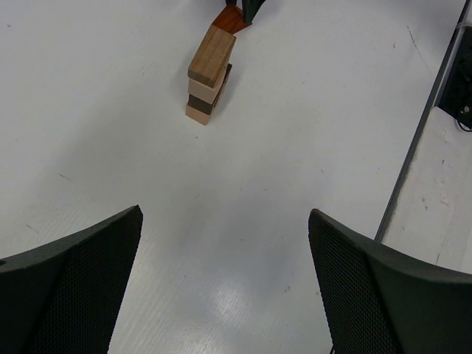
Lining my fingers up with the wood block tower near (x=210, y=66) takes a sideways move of 2.1 centimetres left.
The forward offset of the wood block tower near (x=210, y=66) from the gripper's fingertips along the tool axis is 18.5 centimetres.
